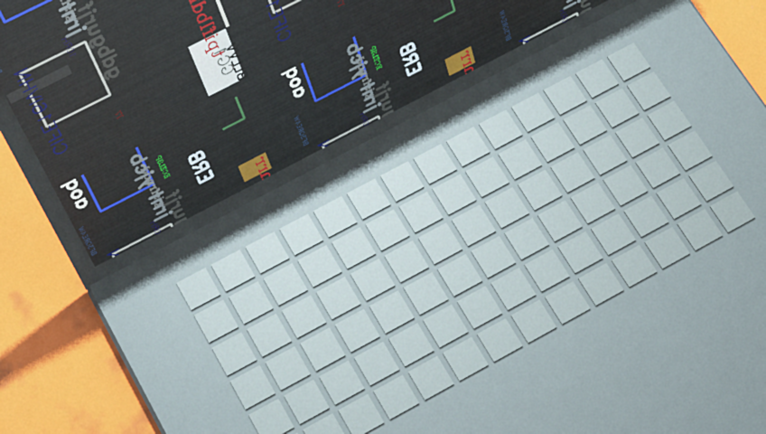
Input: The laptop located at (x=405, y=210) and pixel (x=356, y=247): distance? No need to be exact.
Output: 3 cm.
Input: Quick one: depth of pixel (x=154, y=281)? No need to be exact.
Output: 83 cm.
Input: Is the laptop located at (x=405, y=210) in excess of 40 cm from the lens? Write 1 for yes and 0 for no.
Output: 1
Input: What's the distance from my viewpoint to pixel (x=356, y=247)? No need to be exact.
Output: 83 cm.
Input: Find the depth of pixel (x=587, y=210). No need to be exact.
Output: 84 cm.
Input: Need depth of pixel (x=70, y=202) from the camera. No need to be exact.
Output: 80 cm.
